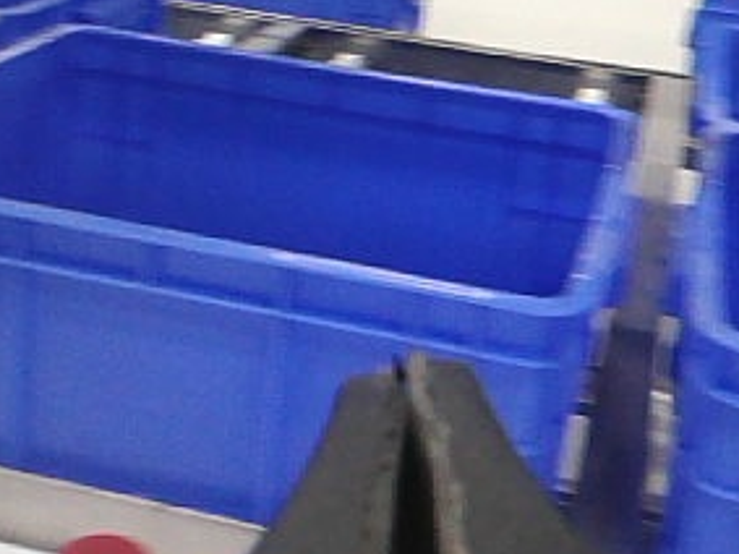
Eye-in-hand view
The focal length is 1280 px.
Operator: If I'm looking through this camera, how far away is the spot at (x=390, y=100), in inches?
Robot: 35.0
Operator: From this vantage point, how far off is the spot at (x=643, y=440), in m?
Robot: 0.769
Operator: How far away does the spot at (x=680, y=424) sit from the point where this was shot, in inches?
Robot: 24.8
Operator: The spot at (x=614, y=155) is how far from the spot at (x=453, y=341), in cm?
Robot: 23.3
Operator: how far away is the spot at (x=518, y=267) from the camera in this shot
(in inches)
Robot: 35.6
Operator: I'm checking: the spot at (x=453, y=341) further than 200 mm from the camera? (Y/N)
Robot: Y
